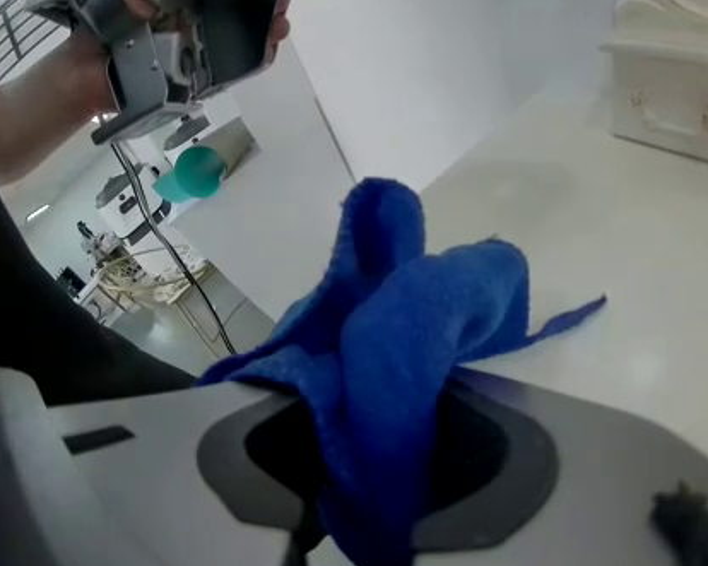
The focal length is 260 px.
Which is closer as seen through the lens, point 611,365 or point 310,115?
point 611,365

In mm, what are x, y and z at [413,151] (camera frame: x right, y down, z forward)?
(145, -329, 579)

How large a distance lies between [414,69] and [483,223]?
438 millimetres

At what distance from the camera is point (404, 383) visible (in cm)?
7.7

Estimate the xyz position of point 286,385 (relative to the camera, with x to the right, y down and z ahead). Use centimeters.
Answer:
(-2.1, 3.3, 8.1)

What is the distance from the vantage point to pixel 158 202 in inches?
86.59

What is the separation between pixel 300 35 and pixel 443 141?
1.830 ft

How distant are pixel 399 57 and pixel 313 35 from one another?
322 millimetres

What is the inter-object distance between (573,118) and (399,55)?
0.380 m

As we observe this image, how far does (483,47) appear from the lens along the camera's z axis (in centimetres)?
26.0

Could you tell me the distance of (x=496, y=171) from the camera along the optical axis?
0.185 meters

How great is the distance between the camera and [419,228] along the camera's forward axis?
0.097 m

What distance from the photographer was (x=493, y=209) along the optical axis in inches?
6.38

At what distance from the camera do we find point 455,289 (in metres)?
0.083

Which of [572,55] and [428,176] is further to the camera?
[428,176]

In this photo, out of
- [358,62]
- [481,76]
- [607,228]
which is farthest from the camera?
[358,62]

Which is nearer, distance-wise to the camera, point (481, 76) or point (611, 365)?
point (611, 365)

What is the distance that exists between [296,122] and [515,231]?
0.828 m

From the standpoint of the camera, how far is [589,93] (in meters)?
0.196

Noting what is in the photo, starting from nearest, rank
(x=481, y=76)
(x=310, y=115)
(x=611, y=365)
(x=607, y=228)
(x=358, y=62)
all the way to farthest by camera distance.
(x=611, y=365) → (x=607, y=228) → (x=481, y=76) → (x=358, y=62) → (x=310, y=115)

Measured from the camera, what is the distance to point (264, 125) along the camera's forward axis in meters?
0.693

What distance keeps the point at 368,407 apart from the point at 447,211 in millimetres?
155

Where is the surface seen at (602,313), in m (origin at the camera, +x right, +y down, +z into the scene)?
(0.115, 0.020, 0.091)
